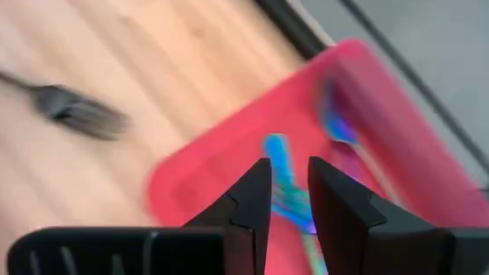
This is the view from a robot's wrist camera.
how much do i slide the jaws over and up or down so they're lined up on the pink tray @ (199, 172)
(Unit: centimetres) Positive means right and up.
-6.2, -6.0

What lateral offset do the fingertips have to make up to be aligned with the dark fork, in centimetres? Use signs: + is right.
-14.6

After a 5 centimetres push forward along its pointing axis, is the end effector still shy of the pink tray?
yes

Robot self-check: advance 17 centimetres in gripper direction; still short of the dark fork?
no

